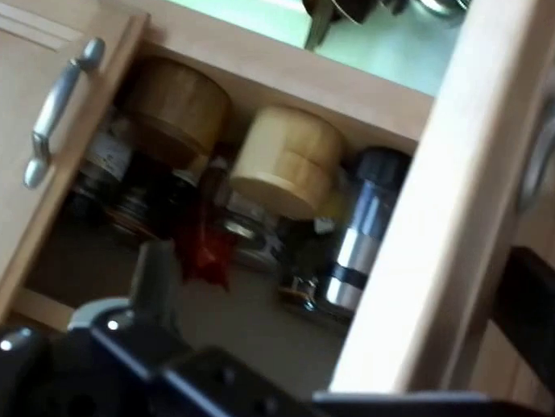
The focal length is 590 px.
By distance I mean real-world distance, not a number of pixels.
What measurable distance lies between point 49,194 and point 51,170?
2.0 cm

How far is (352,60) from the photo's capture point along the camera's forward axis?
84.4 cm

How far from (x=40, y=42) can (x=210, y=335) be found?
0.350 metres

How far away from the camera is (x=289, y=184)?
502mm

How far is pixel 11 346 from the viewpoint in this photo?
10.0cm

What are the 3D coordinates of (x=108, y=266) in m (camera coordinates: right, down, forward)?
(-0.196, 0.067, 0.669)

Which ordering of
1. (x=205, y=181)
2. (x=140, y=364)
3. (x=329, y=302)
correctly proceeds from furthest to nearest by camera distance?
(x=205, y=181) → (x=329, y=302) → (x=140, y=364)

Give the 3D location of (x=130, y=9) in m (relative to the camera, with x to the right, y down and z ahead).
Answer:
(-0.126, -0.171, 0.499)

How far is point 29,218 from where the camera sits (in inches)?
17.93

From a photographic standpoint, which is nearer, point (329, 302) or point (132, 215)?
point (329, 302)

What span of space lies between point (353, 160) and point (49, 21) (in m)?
0.292

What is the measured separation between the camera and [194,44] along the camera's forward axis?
0.505 metres

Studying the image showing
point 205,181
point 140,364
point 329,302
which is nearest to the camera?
point 140,364

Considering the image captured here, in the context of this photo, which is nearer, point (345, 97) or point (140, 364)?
point (140, 364)

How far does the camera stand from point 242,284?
26.26 inches

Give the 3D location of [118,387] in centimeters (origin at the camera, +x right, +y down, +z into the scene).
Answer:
(-3.0, 3.4, 11.1)

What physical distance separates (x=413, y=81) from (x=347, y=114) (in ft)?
1.224

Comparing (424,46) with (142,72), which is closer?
(142,72)

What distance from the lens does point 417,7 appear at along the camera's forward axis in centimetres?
84.4

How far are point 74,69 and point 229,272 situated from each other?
29.6 cm

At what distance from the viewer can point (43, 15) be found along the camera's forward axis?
19.51 inches

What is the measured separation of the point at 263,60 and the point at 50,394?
432 millimetres

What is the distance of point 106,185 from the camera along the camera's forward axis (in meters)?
0.626
